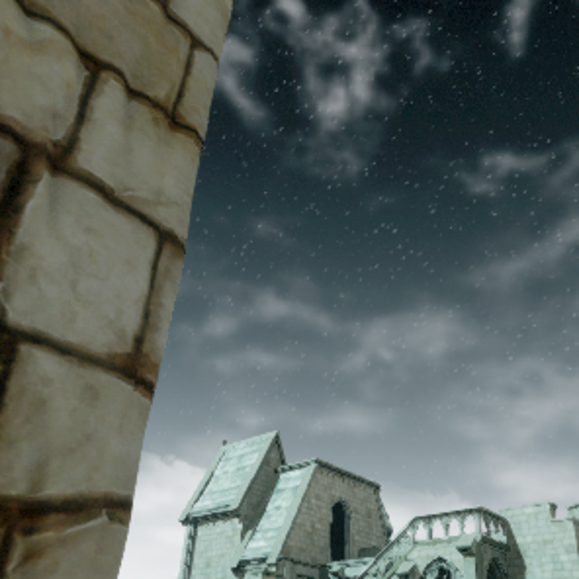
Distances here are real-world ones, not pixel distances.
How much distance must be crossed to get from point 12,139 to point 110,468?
1.73 ft

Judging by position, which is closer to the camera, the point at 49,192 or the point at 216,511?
the point at 49,192

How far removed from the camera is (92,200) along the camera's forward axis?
111 centimetres

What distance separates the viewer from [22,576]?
814 millimetres

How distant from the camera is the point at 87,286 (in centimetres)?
104

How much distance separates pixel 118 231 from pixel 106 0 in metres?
0.49

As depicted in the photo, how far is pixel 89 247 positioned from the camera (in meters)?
1.07

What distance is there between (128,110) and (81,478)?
70 centimetres

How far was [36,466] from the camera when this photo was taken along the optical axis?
0.88 metres

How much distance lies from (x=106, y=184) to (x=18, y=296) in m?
0.28

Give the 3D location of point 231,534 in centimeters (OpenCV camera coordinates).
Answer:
(-324, 1467, 3638)

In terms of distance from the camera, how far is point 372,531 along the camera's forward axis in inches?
1540

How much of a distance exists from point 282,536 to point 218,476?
8862 millimetres

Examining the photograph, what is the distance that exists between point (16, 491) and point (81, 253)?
384 mm

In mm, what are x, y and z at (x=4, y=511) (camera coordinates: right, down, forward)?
(-359, 290, 826)

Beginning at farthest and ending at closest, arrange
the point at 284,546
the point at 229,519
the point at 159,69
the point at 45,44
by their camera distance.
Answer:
the point at 229,519 → the point at 284,546 → the point at 159,69 → the point at 45,44

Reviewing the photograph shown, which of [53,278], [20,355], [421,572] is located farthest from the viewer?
[421,572]

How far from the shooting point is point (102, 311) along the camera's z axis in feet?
3.41

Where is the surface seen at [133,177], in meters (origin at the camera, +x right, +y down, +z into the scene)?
(-0.27, -0.19, 1.19)

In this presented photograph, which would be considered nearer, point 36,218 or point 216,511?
point 36,218

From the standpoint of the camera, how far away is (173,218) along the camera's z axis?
4.02 ft

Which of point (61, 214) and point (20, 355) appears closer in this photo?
point (20, 355)

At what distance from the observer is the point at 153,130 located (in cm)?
127
